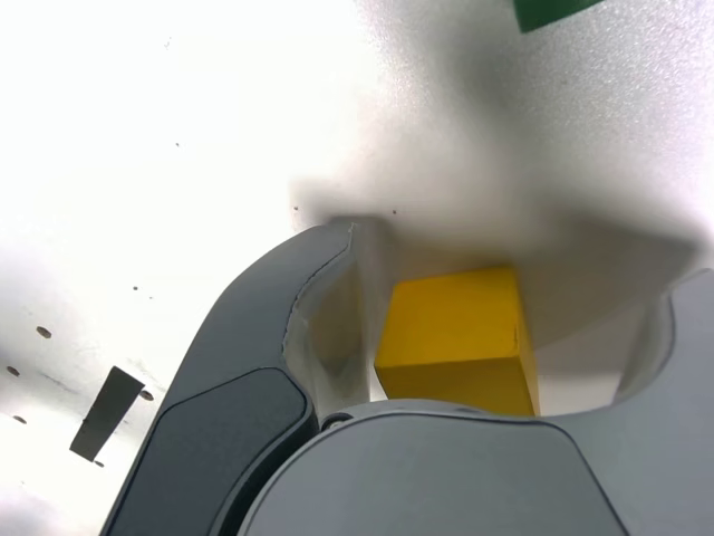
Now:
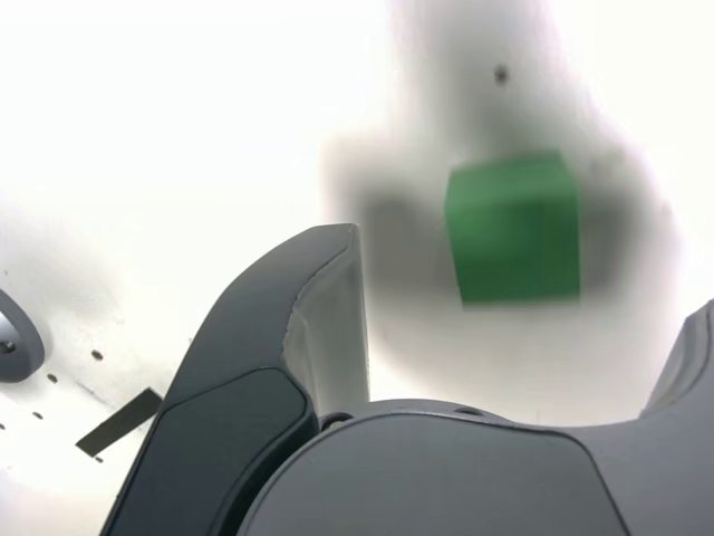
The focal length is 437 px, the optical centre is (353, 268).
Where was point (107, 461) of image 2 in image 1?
[107, 465]
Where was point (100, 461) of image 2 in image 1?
[101, 466]
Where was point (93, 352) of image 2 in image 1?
[39, 329]
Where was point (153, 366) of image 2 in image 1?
[109, 337]
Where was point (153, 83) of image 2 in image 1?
out of view
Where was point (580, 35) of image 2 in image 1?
out of view
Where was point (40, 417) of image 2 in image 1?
[23, 421]
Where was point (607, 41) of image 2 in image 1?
out of view
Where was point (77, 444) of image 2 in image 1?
[71, 449]
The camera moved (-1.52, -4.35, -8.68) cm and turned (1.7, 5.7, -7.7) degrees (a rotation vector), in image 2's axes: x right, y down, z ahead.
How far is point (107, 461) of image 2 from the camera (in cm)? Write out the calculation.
Same point in image 1: (107, 465)
Lens distortion: small
Corrected for the turn = (107, 465) rotated by (-1.7, -5.7, 7.7) degrees = (14, 454)
Disparity in x = 14 − 107 = -93 px
Pixels from centre = 14 − 353 = -339 px
Depth = (focal length × move right − pixels from centre × move ahead) ÷ disparity = (437 × (-1.52) − (-339) × (-8.68)) ÷ (-93) = (-664.24 − 2942.52) ÷ (-93) = -3606.76 ÷ (-93) = 38.8 cm
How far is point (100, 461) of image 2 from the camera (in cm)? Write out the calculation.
Same point in image 1: (101, 466)
Lens distortion: small
Corrected for the turn = (101, 466) rotated by (-1.7, -5.7, 7.7) degrees = (7, 455)
Disparity in x = 7 − 100 = -93 px
Pixels from centre = 7 − 353 = -346 px
Depth = (focal length × move right − pixels from centre × move ahead) ÷ disparity = (437 × (-1.52) − (-346) × (-8.68)) ÷ (-93) = (-664.24 − 3003.28) ÷ (-93) = -3667.52 ÷ (-93) = 39.4 cm
